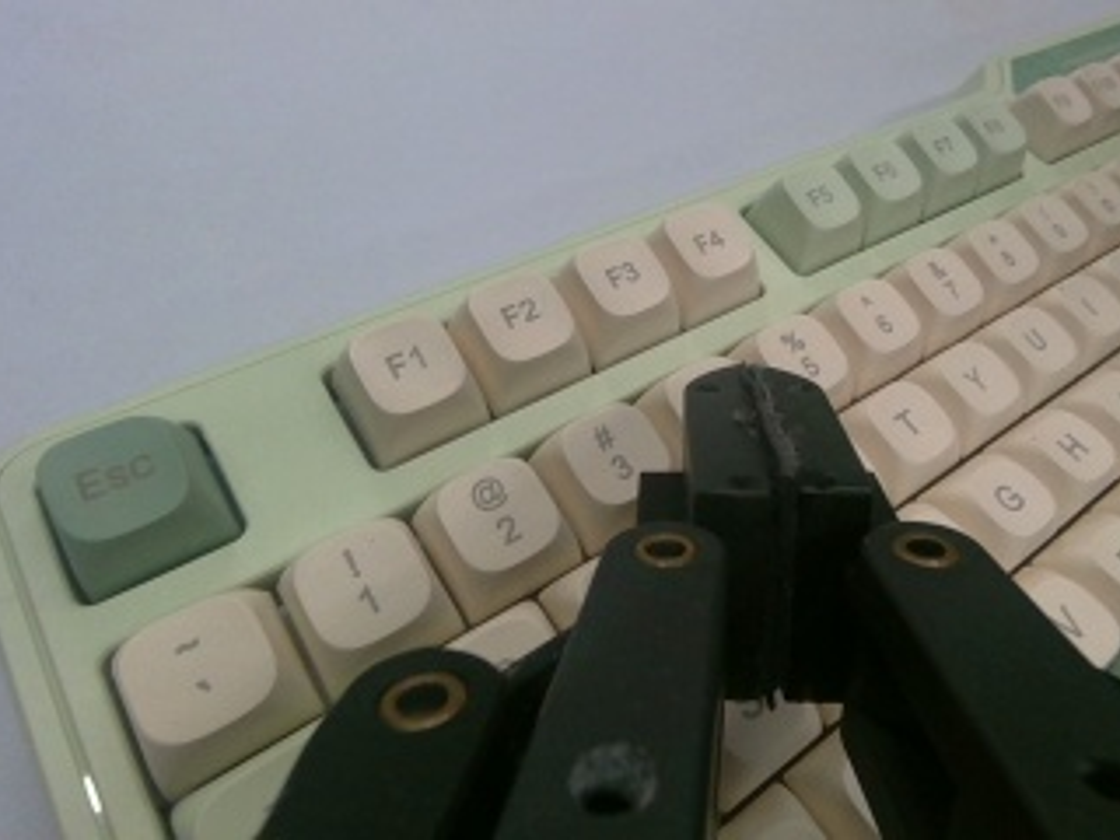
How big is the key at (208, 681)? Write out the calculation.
Real size ≈ 1.8 cm
Edge pixels: (176, 614), (244, 756)
Size in pixels = √((244 − 176)² + (756 − 614)²) = 157 px
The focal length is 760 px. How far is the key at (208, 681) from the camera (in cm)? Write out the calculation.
Depth = focal length × real size / size in pixels = 760 × 1.8 / 157 = 8.7 cm
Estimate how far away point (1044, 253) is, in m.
0.157
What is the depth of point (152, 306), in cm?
15.5
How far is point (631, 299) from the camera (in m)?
0.125
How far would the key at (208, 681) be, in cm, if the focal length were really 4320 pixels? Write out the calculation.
Depth = focal length × real size / size in pixels = 4320 × 1.8 / 157 = 49.5 cm
